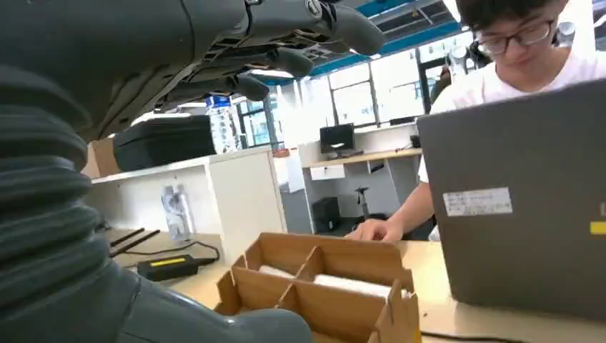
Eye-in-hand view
Which of these two is further from the camera: the spot at pixel (375, 134), the spot at pixel (431, 125)?
A: the spot at pixel (431, 125) B: the spot at pixel (375, 134)
B
Which of these two is further from the camera: the spot at pixel (294, 201), the spot at pixel (584, 234)?
A: the spot at pixel (294, 201) B: the spot at pixel (584, 234)
A
What's the distance from my viewpoint to the spot at pixel (469, 142)?
A: 0.308 metres B: 0.448 metres C: 0.650 metres D: 0.212 metres
A
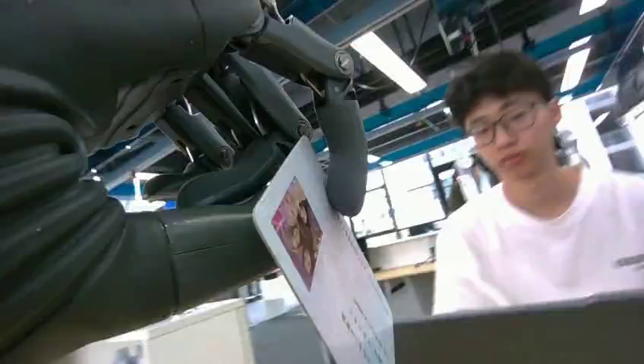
Which of these two is further from the camera: the spot at pixel (405, 255), the spot at pixel (555, 343)?
A: the spot at pixel (555, 343) B: the spot at pixel (405, 255)
B
Which of these two is further from the camera: the spot at pixel (427, 242), the spot at pixel (576, 347)?
A: the spot at pixel (427, 242) B: the spot at pixel (576, 347)
A
What's the distance from my viewpoint to the spot at pixel (610, 341)?
A: 0.161 metres B: 0.052 metres C: 0.285 metres D: 0.091 metres
A
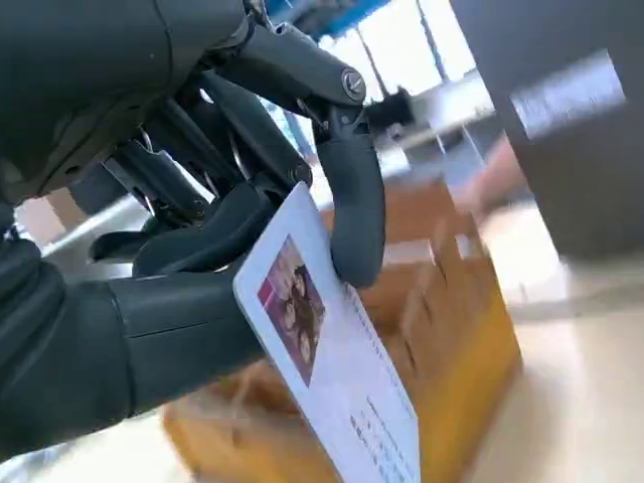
Which of these two is further from the camera: the spot at pixel (94, 221), the spot at pixel (562, 254)?
A: the spot at pixel (94, 221) B: the spot at pixel (562, 254)
A
Which of these two is further from the camera: the spot at pixel (623, 439), the spot at pixel (398, 157)?
A: the spot at pixel (398, 157) B: the spot at pixel (623, 439)
A
What's the distance from my viewpoint to the spot at pixel (308, 454)?
A: 0.131 metres B: 0.407 metres C: 0.191 metres D: 0.279 metres
C
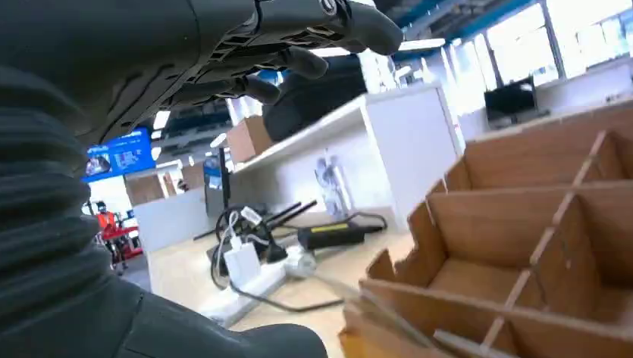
Which of these two is further from the camera: the spot at pixel (195, 219), the spot at pixel (496, 110)?
A: the spot at pixel (195, 219) B: the spot at pixel (496, 110)
B
Which of these two is further from the camera: the spot at pixel (575, 204), the spot at pixel (422, 165)?
A: the spot at pixel (422, 165) B: the spot at pixel (575, 204)
A
What's the distance from my viewpoint to the spot at pixel (602, 131)?
A: 0.093 metres B: 0.175 metres
B
